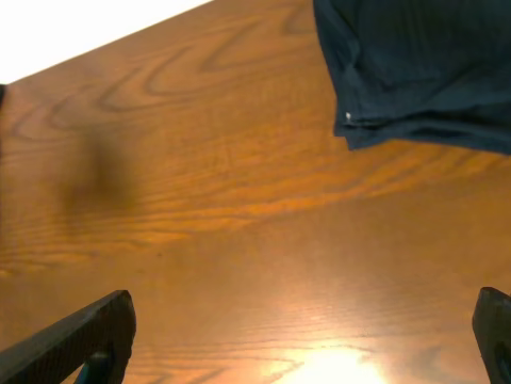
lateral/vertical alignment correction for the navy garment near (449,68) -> right 16.6 cm; up 3.5 cm
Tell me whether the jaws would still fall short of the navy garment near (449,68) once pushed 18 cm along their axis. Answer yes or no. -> yes
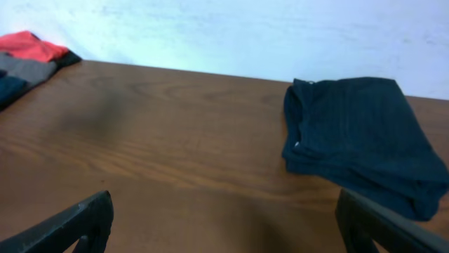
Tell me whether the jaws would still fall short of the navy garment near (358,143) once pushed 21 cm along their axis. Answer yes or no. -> yes
